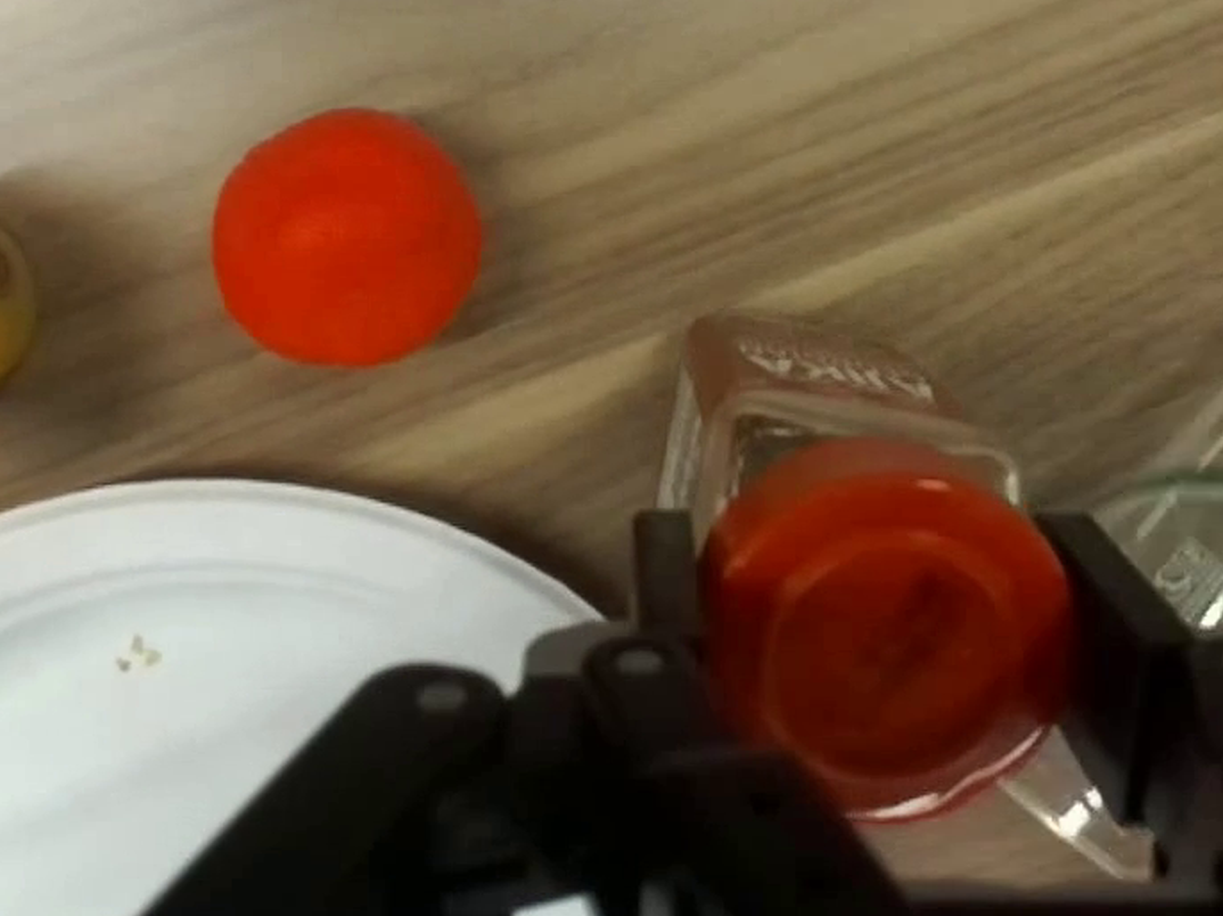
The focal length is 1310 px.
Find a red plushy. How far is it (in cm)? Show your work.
Position in the image: (346, 234)
Edges: (223, 304), (468, 181)
Size in pixels = √((468 − 223)² + (304 − 181)²) = 274 px
Actual size ≈ 4.5 cm
Depth = focal length × actual size ÷ size in pixels = 1310 × 4.5 ÷ 274 = 21.5 cm
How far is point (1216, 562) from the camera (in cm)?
26.9
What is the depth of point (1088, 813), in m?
0.292
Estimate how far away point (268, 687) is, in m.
0.266
